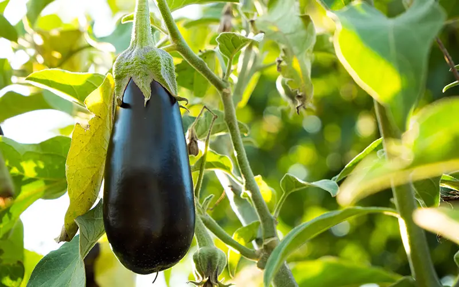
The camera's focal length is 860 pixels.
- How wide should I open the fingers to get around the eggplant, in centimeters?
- Around 8.0 cm.
